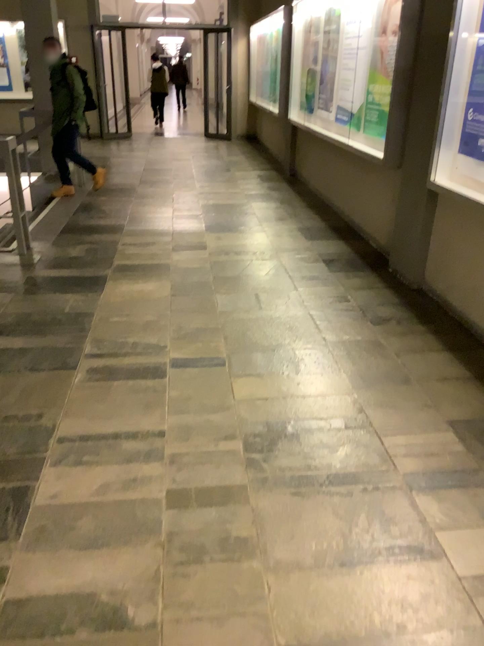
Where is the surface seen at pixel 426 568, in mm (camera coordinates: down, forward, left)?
(776, 1651, -571)

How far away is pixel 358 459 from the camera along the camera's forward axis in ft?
6.94

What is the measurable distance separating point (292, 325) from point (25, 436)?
1624 mm

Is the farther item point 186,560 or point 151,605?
point 186,560

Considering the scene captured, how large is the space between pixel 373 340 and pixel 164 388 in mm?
1251

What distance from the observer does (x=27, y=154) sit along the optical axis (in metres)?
4.31

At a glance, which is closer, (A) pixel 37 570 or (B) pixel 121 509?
(A) pixel 37 570

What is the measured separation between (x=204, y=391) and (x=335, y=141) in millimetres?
3245

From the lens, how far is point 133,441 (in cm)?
218

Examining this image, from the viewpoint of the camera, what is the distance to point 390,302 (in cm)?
356

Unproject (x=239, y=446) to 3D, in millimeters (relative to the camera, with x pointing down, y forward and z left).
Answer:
(528, 2164, 6)

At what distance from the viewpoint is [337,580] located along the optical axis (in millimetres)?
1599

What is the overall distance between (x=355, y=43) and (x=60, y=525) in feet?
14.7

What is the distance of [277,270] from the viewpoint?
13.3 ft

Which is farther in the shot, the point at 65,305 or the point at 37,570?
the point at 65,305

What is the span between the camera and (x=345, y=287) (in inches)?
149

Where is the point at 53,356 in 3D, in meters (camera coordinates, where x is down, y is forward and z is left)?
(0.21, 2.83, 1.00)

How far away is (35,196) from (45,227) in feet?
0.90

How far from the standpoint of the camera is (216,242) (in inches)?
182

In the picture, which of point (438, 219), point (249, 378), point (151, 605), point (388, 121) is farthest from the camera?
point (388, 121)

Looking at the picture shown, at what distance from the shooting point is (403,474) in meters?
2.04

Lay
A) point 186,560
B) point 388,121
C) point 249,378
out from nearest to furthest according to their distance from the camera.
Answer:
point 186,560
point 249,378
point 388,121

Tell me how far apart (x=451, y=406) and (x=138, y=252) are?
9.11ft
